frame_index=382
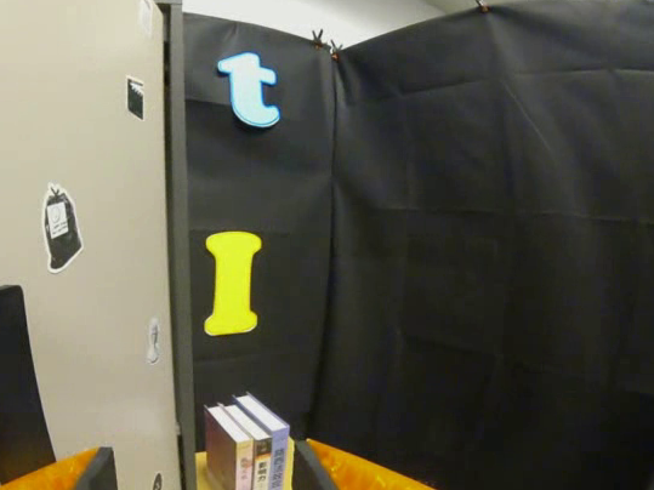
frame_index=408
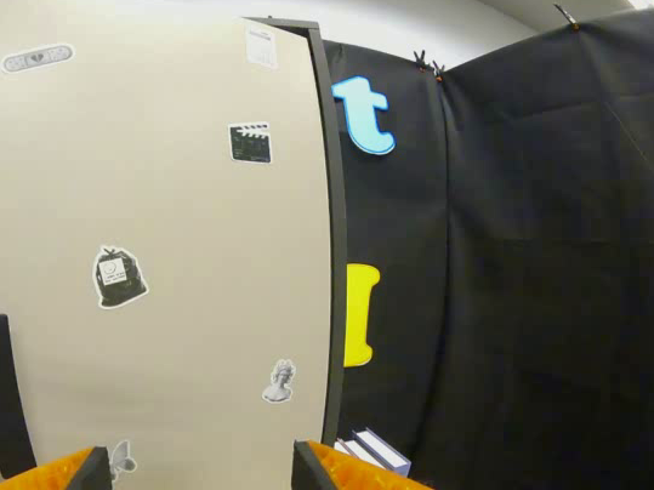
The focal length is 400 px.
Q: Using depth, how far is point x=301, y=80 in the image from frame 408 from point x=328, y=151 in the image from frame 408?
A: around 89 millimetres
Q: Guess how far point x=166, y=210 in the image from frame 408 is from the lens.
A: around 279 millimetres
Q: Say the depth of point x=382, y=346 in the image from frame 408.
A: around 1043 millimetres
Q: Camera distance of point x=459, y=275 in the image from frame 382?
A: around 934 millimetres
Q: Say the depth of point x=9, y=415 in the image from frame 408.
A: around 170 millimetres
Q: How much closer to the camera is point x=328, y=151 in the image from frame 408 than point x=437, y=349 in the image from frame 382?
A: 576 millimetres
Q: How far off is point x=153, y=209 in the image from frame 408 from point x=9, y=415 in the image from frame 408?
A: around 200 millimetres
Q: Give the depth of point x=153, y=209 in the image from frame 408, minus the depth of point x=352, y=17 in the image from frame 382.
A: -1046 millimetres
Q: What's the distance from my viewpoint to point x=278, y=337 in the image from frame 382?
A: around 1087 millimetres
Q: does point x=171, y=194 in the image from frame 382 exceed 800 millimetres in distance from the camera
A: no
